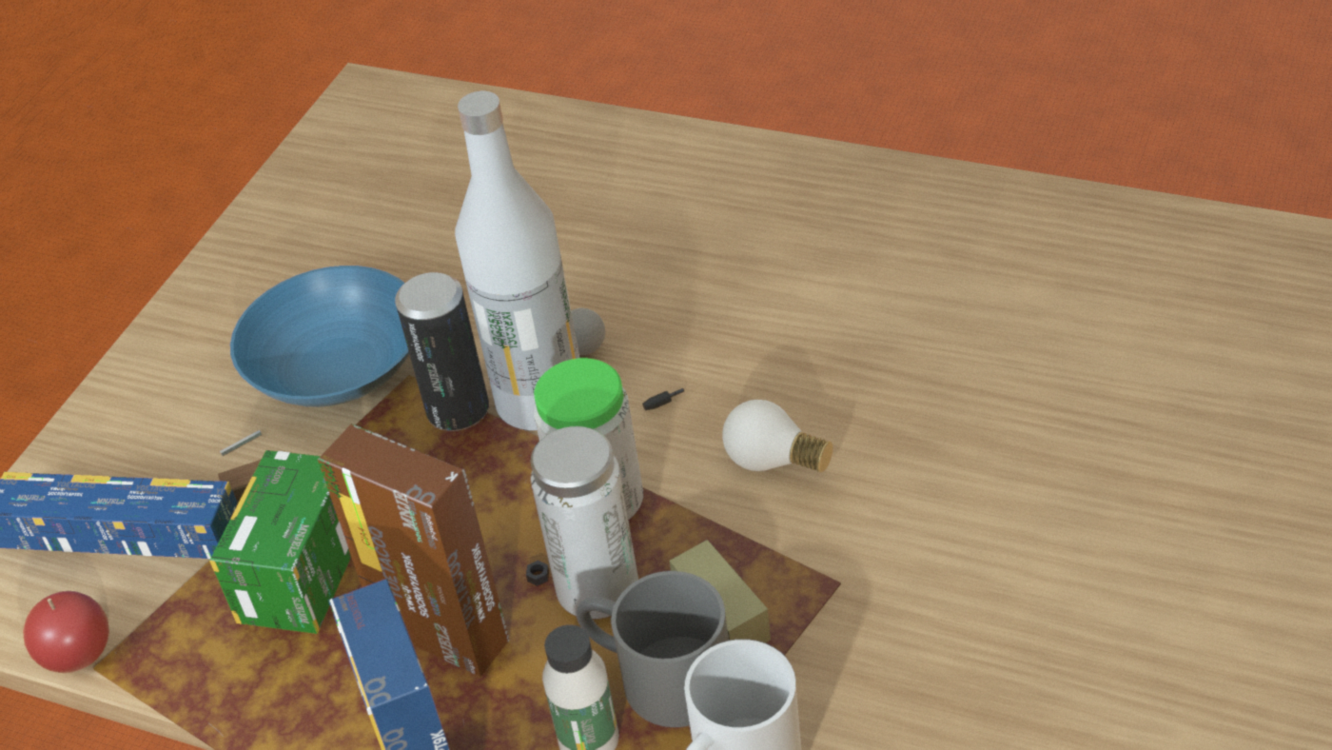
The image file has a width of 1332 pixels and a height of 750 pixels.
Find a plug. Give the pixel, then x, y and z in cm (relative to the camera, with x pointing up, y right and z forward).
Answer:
(660,400), at (-2.1, -0.4, 149.0)

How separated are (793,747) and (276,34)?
8.588 feet

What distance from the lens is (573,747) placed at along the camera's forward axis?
4.085ft

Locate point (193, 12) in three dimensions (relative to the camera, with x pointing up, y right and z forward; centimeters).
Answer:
(71.5, -93.3, 359.9)

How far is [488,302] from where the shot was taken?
1.395 m

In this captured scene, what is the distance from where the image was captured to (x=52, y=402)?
2839 millimetres

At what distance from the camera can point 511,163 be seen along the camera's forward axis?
1.340 metres

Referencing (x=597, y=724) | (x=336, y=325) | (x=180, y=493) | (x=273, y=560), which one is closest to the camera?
(x=597, y=724)

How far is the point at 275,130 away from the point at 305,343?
5.900 feet

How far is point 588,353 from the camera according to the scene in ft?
5.043

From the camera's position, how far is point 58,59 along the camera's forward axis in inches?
138.92

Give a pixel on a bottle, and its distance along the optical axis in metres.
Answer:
(578, 692), 1.202 metres

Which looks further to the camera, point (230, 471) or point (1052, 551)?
point (230, 471)

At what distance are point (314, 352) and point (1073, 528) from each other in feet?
2.162

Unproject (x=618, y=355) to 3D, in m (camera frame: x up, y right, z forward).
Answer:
(0.017, -0.040, 1.545)

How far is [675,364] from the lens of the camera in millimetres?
1531

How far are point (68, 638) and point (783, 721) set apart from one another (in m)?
0.533

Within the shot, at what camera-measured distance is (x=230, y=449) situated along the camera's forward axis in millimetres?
1506
